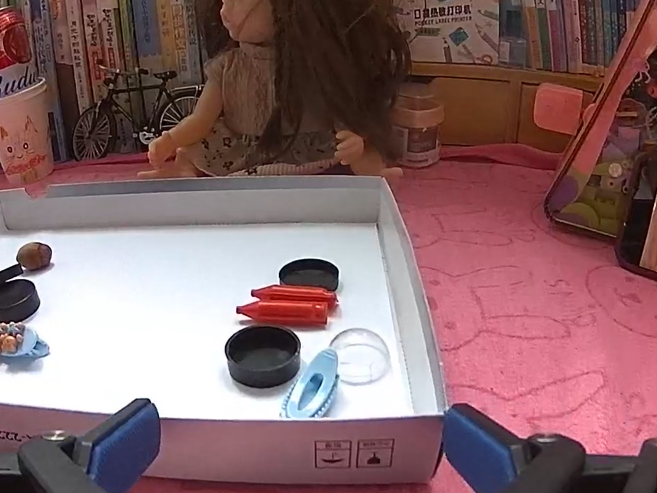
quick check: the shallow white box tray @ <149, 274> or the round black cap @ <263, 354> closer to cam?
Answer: Looks like the round black cap.
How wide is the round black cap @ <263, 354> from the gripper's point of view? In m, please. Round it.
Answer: Best guess: 0.03 metres.
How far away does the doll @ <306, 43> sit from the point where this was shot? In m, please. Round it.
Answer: It's about 0.37 metres away.
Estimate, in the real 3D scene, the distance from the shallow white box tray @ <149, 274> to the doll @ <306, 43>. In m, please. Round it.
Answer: The distance is about 0.21 metres.
